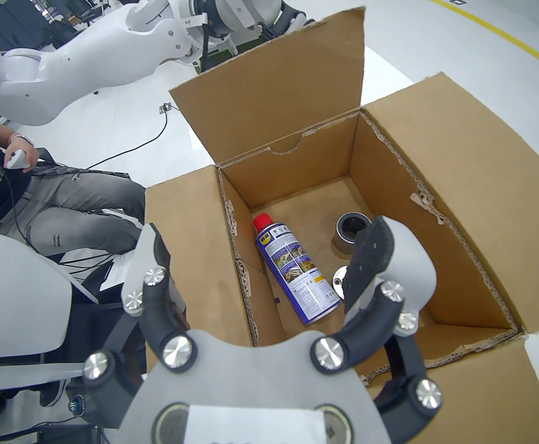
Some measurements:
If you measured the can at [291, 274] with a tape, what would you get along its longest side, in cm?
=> ~19.7 centimeters
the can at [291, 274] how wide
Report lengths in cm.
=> ~6.4 centimeters
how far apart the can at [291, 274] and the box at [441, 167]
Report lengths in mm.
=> ~231 millimeters
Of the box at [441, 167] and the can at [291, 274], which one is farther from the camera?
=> the can
